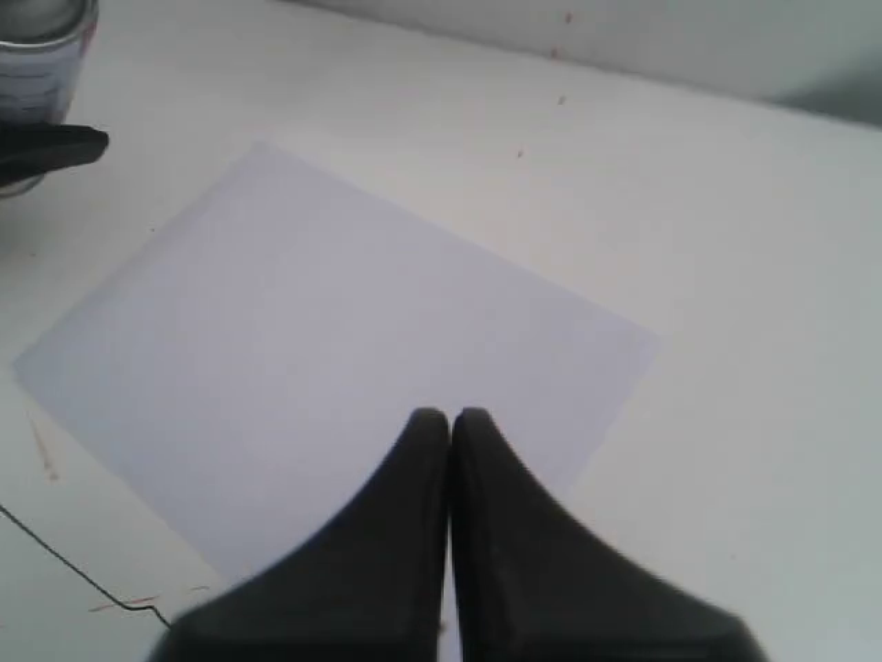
Question: tool tip to the paper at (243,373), distance please
Give it in centimeters. No need to be exact.
Answer: 28 centimetres

